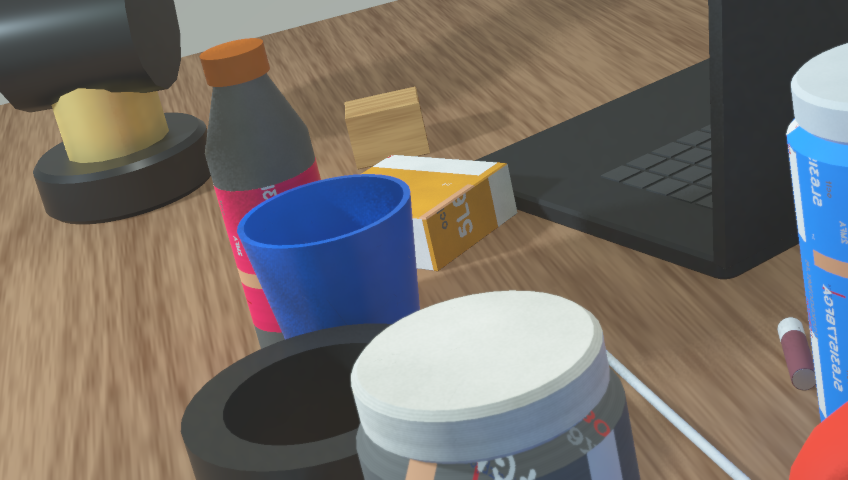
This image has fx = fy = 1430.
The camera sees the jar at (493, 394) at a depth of 33.8 cm.
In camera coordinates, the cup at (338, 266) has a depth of 59.9 cm.
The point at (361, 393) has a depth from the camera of 35.4 cm.
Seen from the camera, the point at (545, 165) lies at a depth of 82.8 cm.
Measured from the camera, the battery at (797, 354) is 57.8 cm away.
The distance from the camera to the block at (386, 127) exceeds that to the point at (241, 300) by 14.3 cm.
